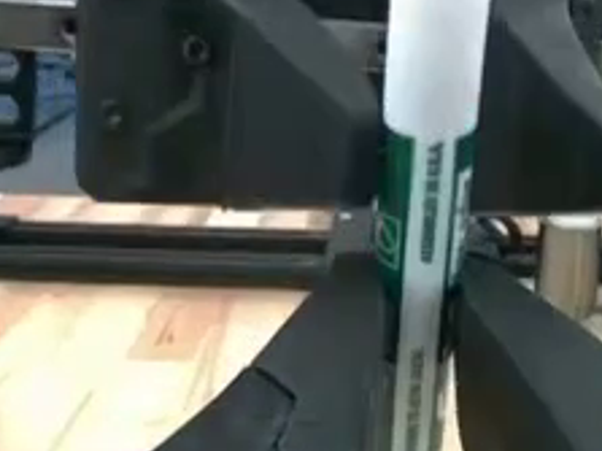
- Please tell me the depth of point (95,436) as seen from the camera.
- 0.477 m
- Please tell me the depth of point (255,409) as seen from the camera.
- 0.069 m
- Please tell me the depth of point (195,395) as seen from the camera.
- 0.512 m
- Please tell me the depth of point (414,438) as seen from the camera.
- 0.108 m
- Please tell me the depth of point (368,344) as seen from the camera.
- 0.081 m
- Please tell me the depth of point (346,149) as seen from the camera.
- 0.115 m
